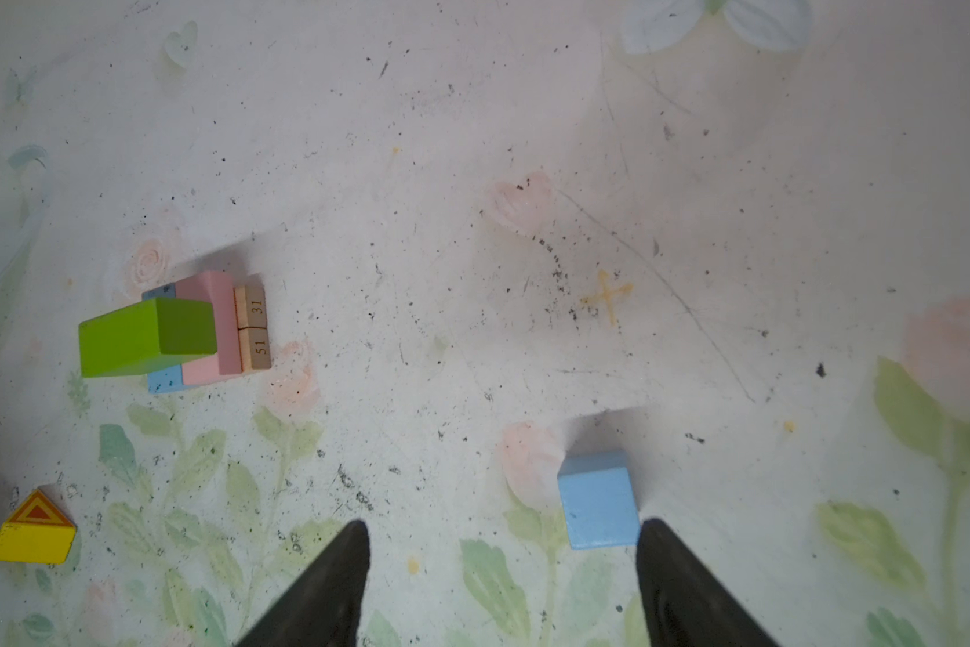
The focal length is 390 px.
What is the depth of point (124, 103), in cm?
30.6
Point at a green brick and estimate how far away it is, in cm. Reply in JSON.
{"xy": [145, 337], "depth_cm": 20.0}
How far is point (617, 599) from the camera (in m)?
0.188
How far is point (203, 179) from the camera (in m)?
0.278
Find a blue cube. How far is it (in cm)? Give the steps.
Pixel: (599, 499)
Endpoints: (563, 507), (633, 495)
Span in pixels = √((633 − 563)² + (507 − 495)²) = 71 px
True span ≈ 3.0 cm
Distance from the camera = focal length × true span ÷ span in pixels = 390 × 3.0 ÷ 71 = 16.5 cm
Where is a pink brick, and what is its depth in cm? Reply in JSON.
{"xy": [226, 340], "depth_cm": 23.3}
